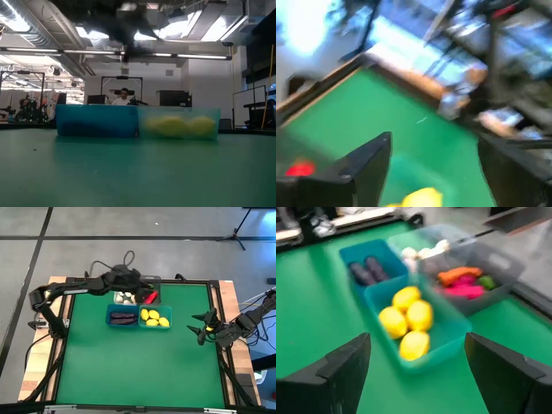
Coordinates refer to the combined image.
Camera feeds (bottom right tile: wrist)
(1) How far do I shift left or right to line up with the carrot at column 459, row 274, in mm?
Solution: right by 134 mm
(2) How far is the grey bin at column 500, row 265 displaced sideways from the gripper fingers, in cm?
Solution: right by 22.7 cm
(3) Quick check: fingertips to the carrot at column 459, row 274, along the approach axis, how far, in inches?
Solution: 14.6 in
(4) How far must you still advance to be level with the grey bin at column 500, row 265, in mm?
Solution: 361 mm
